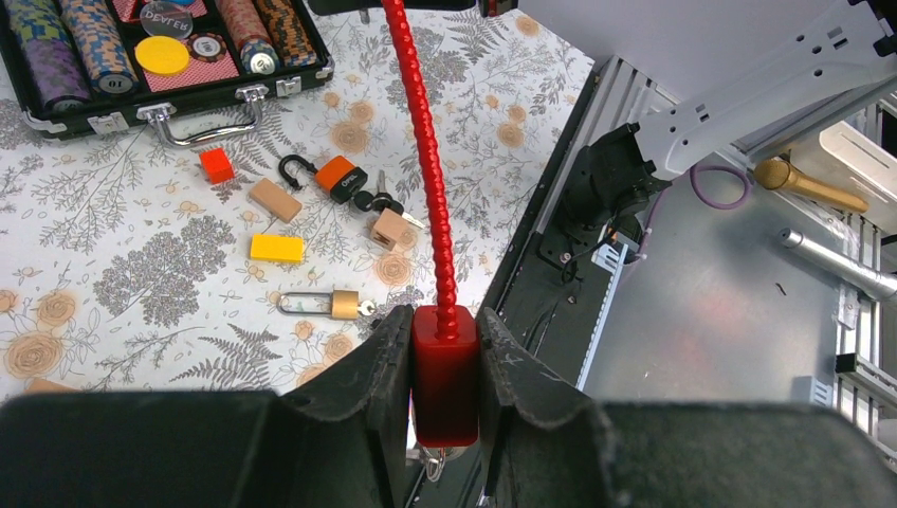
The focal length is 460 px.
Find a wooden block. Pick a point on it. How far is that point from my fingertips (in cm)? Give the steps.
Where the fingertips would meet: at (443, 316), depth ~ 14.9 cm
Wooden block: at (275, 200), depth ~ 48.2 cm
Forward = object depth - fingertip depth = 48.2 - 14.9 = 33.3 cm
Right of the fingertips ~ -18.4 cm
Down from the fingertips ~ -8.1 cm
Distance = sqrt(forward**2 + right**2 + down**2) = sqrt(33.3**2 + (-18.4)**2 + (-8.1)**2) = 38.9 cm
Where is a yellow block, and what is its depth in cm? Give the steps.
Pixel: (281, 249)
Edges: (250, 246), (303, 251)
Span in pixels = sqrt((303 - 250)**2 + (251 - 246)**2) = 53 px
Physical span ~ 5.2 cm
Distance = focal length * physical span / span in pixels = 460 * 5.2 / 53 = 45.1 cm
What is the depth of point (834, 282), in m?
0.73
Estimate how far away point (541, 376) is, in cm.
8.8
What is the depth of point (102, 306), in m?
0.41
